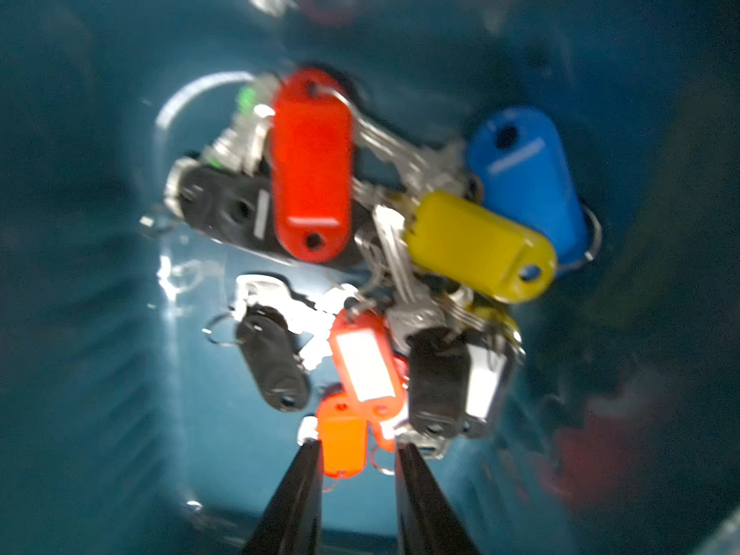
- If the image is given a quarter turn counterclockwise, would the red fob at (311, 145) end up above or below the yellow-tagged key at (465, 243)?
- Below.
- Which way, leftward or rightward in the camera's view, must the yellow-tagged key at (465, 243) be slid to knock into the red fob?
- Leftward.
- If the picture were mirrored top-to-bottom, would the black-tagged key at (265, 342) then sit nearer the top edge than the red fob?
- Yes.
